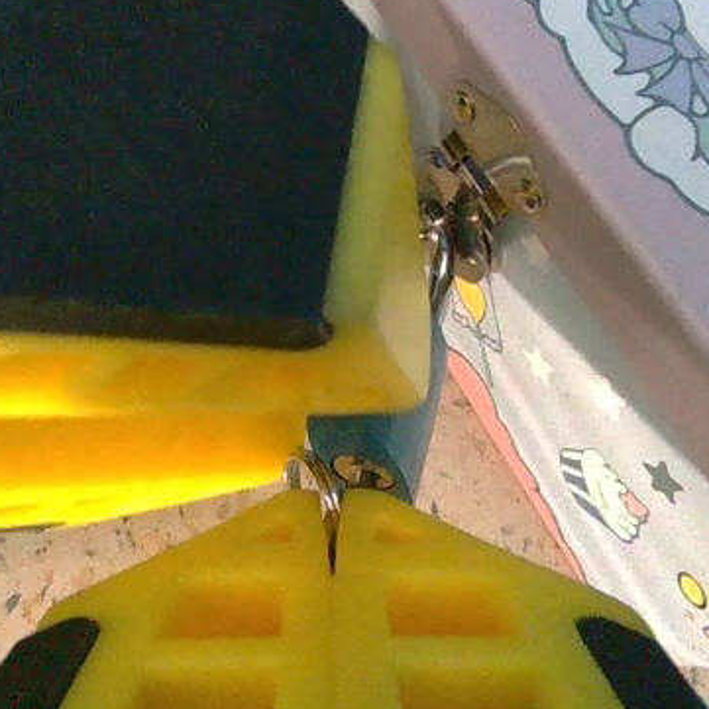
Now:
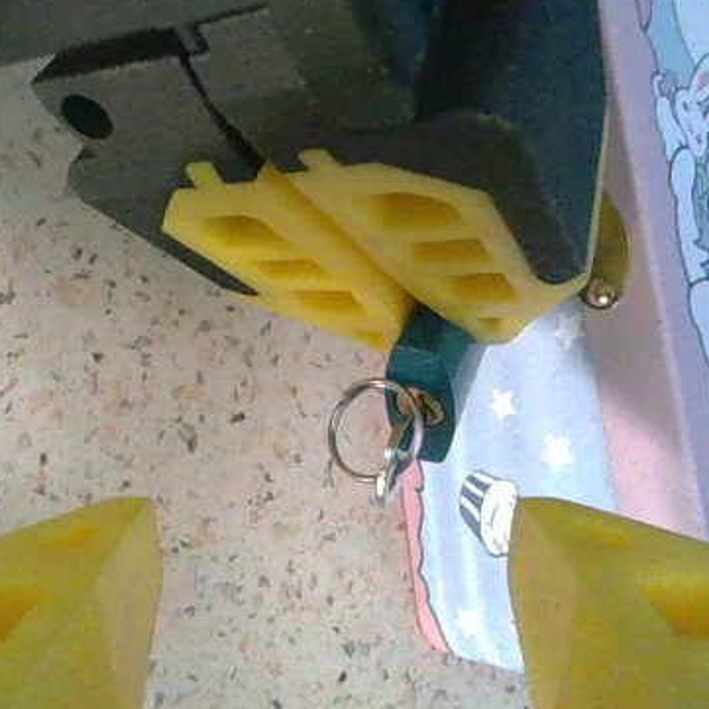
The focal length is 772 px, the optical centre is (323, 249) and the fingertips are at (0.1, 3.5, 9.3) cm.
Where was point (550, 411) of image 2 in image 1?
[574, 355]
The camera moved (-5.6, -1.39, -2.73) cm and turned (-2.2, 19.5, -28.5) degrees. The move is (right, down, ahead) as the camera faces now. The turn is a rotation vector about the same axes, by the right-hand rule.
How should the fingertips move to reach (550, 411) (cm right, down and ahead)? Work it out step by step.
Match in image 1: (574, 355)
Lens distortion: small
Corrected for the turn = (574, 355) rotated by (2.2, -19.5, 28.5) degrees = (243, 362)
Shift in x = 243 - 550 = -307 px
Pixels from centre = 243 - 323 = -80 px
Depth = (focal length * move right - pixels from centre * move ahead) / shift = (772 * (-5.6) - (-80) * (-2.73)) / (-307) = (-4323.2 - 218.4) / (-307) = -4541.6 / (-307) = 14.8 cm
Right of the camera = (x - centre x) * depth / focal length = (550 - 323) * 14.8 / 772 = 4.4 cm
Down from the camera = (y - centre y) * depth / focal length = (411 - 249) * 14.8 / 772 = 3.1 cm
Offset = (right, down, depth) - fingertips = (4.4, 3.1, 14.8) - (0.1, 3.5, 9.3) = (4.3, -0.4, 5.5) cm
Between the fingers? no
